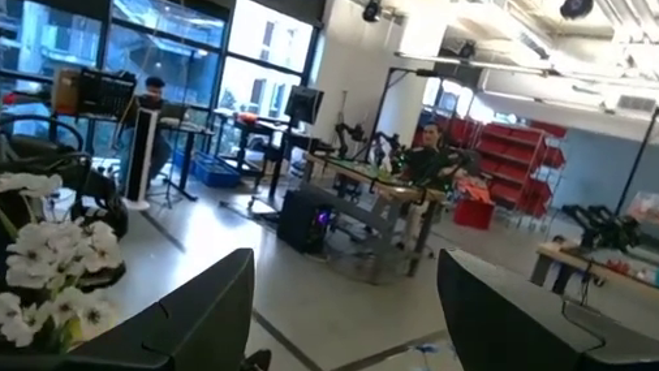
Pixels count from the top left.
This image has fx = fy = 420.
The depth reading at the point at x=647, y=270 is 2.4 m.
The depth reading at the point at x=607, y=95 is 4.9 m.
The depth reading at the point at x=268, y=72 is 5.3 m.
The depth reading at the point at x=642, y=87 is 4.6 m.
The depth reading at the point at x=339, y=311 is 2.9 m.
